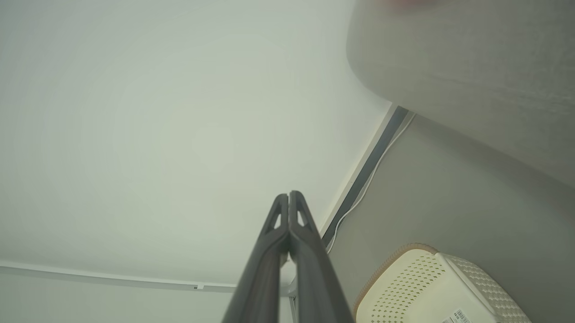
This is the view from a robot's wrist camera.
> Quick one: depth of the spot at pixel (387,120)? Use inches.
27.5 in
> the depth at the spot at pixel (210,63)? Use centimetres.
53.8 cm
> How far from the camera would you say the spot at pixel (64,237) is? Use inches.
28.2 in
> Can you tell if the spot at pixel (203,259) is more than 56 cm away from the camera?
yes
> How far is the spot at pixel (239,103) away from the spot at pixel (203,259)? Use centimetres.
64.1 cm
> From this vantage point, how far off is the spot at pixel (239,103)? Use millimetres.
601 mm
